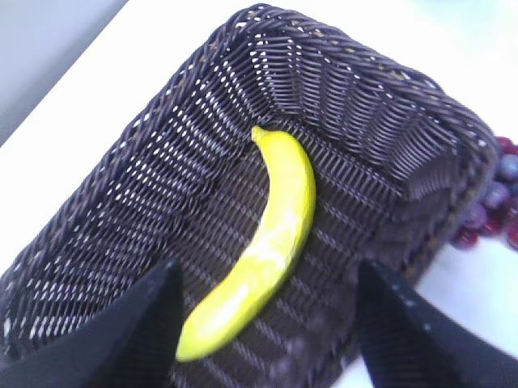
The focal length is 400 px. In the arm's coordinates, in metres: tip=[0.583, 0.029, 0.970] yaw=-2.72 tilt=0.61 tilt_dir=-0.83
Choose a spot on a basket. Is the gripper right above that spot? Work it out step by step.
Basket: pixel (380, 137)
Spot straight below the gripper: (315, 278)
Offset right in the picture ≈ 0.048 m
Offset up in the picture ≈ 0.098 m
Picture right, in the arm's axes = (cos(yaw), sin(yaw)) = (cos(-2.72), sin(-2.72)) = (-0.912, -0.409)
Picture up, in the arm's axes = (-sin(yaw), cos(yaw)) = (0.409, -0.912)
Move = offset right × picture right + offset up × picture up = 0.048 × (-0.912, -0.409) + 0.098 × (0.409, -0.912) = (-0.004, -0.109) m
Goal = tip + move = (0.583, 0.029) + (-0.004, -0.109) = (0.579, -0.080) m
Distance to move = √((-0.004)² + (-0.109)²) = 0.109 m
Lined up (within 0.02 m)? 0.109 ≥ 0.02, so no
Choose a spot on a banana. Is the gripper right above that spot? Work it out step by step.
Banana: pixel (271, 234)
Spot straight below the gripper: (315, 278)
Offset right in the picture ≈ -0.031 m
Offset up in the picture ≈ 0.031 m
Picture right, in the arm's axes = (cos(yaw), sin(yaw)) = (cos(-2.72), sin(-2.72)) = (-0.912, -0.409)
Picture up, in the arm's axes = (-sin(yaw), cos(yaw)) = (0.409, -0.912)
Move = offset right × picture right + offset up × picture up = -0.031 × (-0.912, -0.409) + 0.031 × (0.409, -0.912) = (0.041, -0.016) m
Goal = tip + move = (0.583, 0.029) + (0.041, -0.016) = (0.624, 0.013) m
Distance to move = √(0.041² + (-0.016)²) = 0.044 m
Lined up (within 0.02 m)? 0.044 ≥ 0.02, so no
